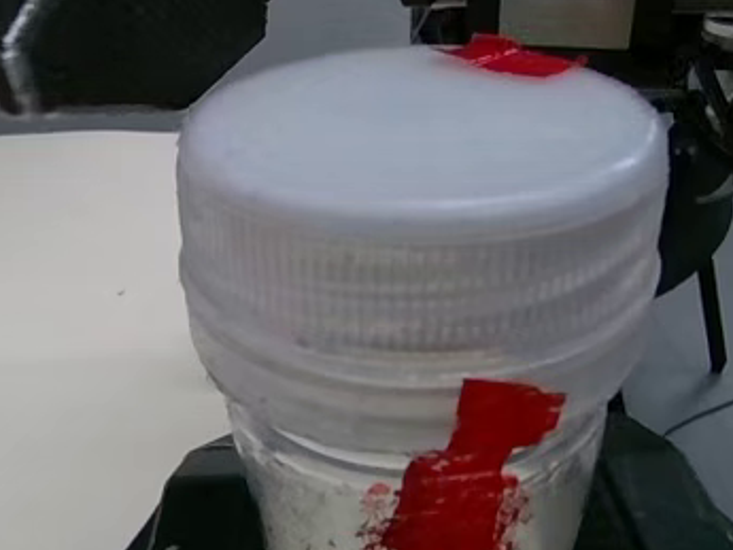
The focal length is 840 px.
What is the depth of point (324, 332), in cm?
5.5
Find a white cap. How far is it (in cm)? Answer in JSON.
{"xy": [440, 264], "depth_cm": 5.2}
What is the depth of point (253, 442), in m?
0.065
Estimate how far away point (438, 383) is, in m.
0.055
